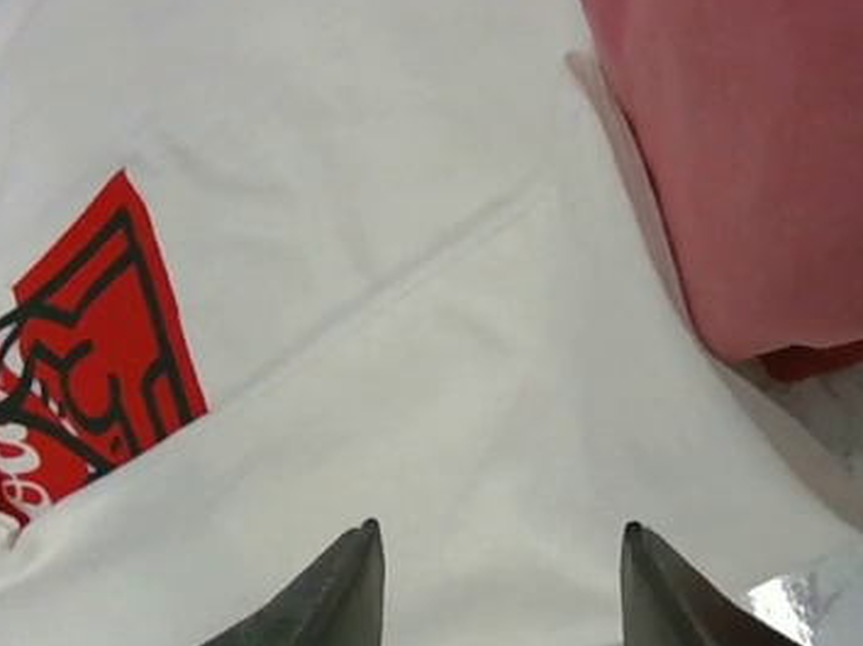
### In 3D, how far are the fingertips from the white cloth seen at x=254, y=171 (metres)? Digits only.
0.237

